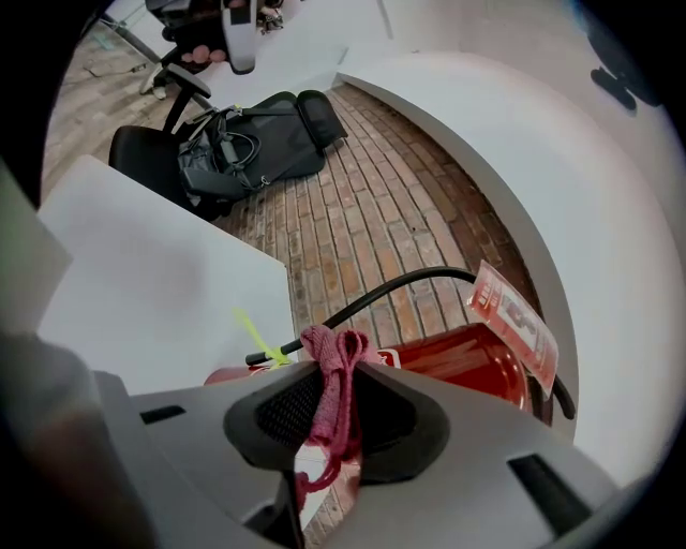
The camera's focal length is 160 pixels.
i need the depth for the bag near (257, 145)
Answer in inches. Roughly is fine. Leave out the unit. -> 22
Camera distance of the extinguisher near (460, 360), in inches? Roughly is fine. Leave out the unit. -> 4
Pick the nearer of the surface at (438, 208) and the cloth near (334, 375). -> cloth near (334, 375)
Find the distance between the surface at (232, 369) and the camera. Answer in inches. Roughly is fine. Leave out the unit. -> 9
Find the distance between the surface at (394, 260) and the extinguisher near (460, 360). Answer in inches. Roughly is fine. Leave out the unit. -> 15
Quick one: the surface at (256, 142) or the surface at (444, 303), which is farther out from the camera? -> surface at (256, 142)
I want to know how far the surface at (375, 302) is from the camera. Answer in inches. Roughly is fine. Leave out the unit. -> 17
